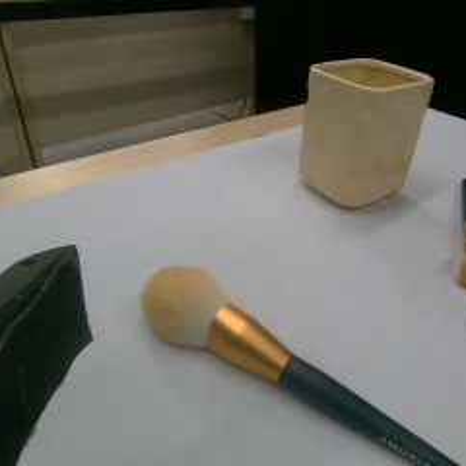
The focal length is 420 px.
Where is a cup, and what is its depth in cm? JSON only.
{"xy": [367, 94], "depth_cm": 31.0}
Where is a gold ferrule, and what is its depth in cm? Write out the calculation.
Pixel: (239, 340)
Opposite edges: (213, 323), (285, 366)
Size in the image = √((285 − 213)² + (366 − 323)²) = 84 px
Physical size ≈ 4.4 cm
Distance from the camera = focal length × physical size / size in the image = 420 × 4.4 / 84 = 22.0 cm
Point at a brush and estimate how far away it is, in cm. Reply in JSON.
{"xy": [195, 319], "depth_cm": 22.9}
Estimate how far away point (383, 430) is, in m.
0.195
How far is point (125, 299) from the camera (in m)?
0.274
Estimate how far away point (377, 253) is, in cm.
32.4
